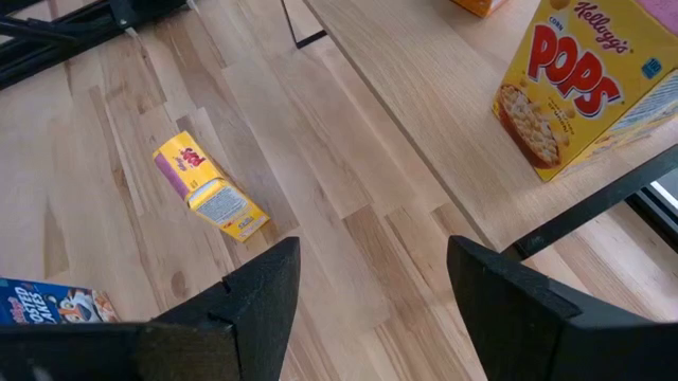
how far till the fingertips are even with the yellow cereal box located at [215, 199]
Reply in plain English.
Still 7.3 inches.
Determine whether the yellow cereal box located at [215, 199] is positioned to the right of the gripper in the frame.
No.
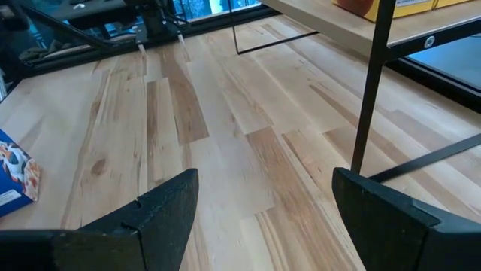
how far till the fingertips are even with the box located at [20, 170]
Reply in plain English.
Still 6.3 inches.
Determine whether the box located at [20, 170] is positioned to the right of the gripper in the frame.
No.
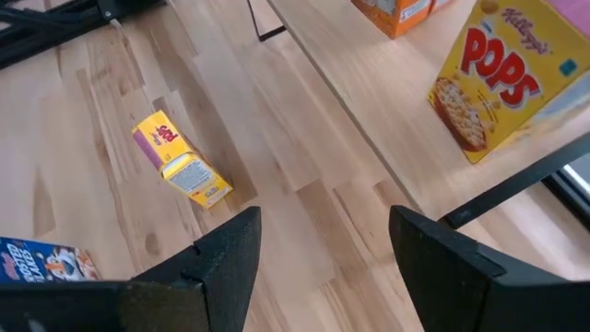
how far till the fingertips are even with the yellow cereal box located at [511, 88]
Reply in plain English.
Still 3.4 inches.
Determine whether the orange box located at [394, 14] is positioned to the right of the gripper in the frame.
Yes.
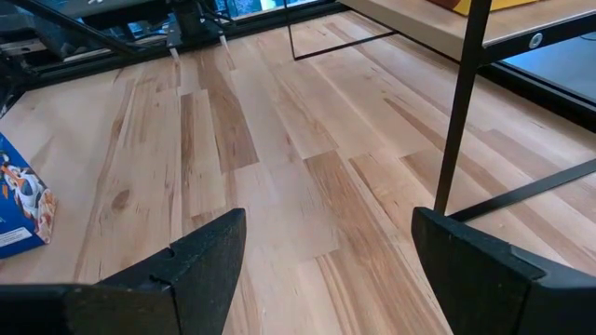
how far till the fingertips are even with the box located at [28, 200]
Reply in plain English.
Still 6.3 inches.
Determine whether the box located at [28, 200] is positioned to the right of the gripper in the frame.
No.
